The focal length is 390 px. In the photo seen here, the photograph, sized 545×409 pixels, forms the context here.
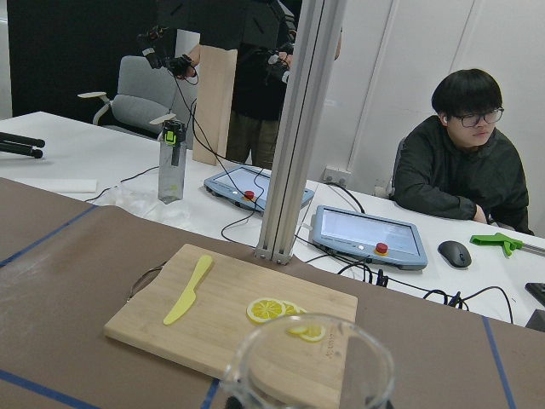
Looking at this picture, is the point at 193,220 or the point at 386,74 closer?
the point at 193,220

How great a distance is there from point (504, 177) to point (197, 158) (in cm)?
109.7

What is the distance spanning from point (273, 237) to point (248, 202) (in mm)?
418

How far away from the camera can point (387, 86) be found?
7.875 feet

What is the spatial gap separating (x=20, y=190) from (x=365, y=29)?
206.9 cm

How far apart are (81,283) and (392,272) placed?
0.70 metres

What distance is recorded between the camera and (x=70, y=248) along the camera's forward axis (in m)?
0.70

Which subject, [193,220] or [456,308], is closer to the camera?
[456,308]

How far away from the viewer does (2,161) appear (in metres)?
1.18

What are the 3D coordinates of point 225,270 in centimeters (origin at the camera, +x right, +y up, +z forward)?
(-8.4, -11.7, 68.6)

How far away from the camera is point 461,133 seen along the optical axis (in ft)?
4.13

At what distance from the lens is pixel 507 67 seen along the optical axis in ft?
7.29

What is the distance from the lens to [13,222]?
2.417 ft

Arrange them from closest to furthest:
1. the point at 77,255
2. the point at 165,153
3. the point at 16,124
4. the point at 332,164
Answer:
the point at 77,255
the point at 165,153
the point at 16,124
the point at 332,164

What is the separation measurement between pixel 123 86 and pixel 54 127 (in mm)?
1099

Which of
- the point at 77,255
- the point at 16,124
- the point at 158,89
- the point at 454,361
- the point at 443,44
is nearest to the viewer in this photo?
the point at 454,361

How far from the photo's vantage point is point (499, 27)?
2150 mm

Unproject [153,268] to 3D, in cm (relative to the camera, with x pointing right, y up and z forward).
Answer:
(-20.6, -11.3, 67.7)

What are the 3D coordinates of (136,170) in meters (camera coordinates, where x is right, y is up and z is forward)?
(-0.441, 0.104, 1.270)

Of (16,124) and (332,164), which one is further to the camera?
(332,164)

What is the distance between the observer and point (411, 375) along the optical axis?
569 millimetres

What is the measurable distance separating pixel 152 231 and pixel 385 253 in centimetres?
56.7

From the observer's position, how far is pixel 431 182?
1373mm
